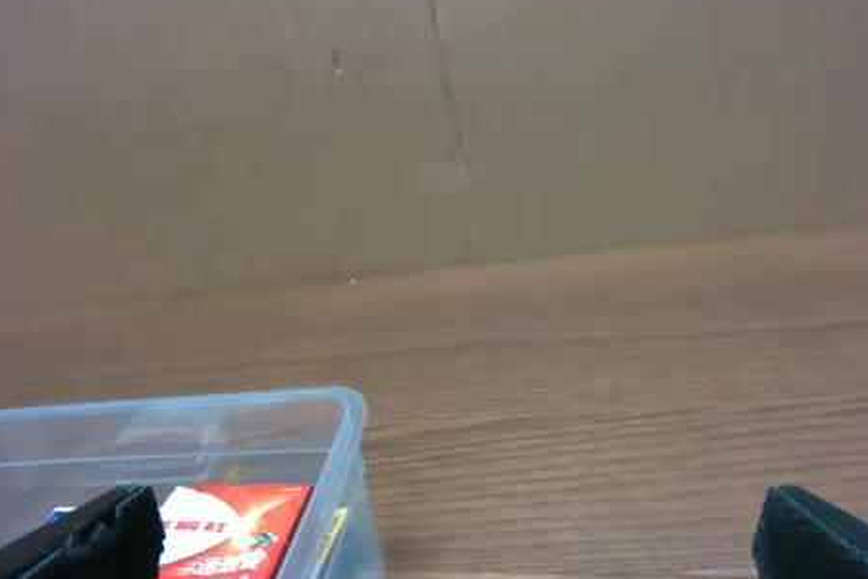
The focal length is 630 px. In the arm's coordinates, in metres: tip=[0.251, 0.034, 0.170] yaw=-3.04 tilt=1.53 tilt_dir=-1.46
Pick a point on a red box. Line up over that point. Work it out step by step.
Red box: at (220, 531)
Spot straight below the gripper: below the image
Error right in the image ≈ -0.121 m
Error up in the image ≈ 0.123 m
Image right, in the arm's axes = (cos(yaw), sin(yaw)) = (cos(-3.04), sin(-3.04)) = (-0.995, -0.101)
Image up, in the arm's axes = (-sin(yaw), cos(yaw)) = (0.101, -0.995)
Move = error right × image right + error up × image up = -0.121 × (-0.995, -0.101) + 0.123 × (0.101, -0.995) = (0.133, -0.110) m
New position = tip + move = (0.251, 0.034) + (0.133, -0.110) = (0.384, -0.076) m
Distance to move = √(0.133² + (-0.110)²) = 0.173 m
Already lined up (within 0.02 m)? 0.173 ≥ 0.02, so no
